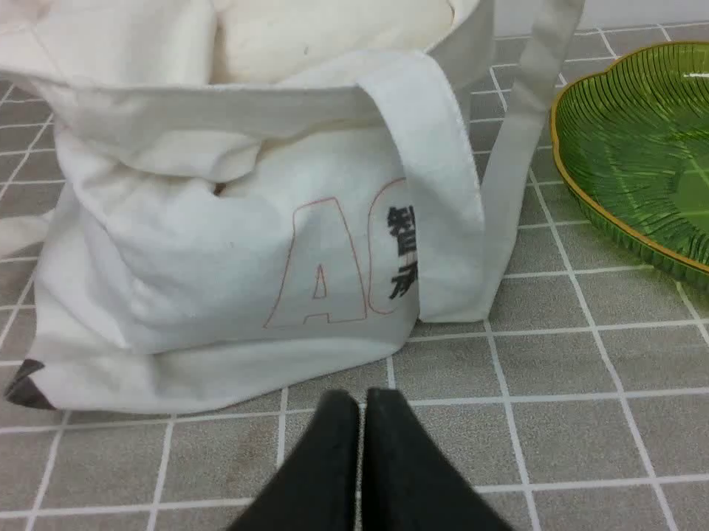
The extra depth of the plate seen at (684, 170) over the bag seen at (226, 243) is 178 mm.
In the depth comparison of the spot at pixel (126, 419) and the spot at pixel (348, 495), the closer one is the spot at pixel (348, 495).
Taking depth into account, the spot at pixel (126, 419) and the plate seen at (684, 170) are 328 mm apart.
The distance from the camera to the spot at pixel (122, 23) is 208 mm.
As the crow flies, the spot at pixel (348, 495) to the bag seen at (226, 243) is 138 mm.
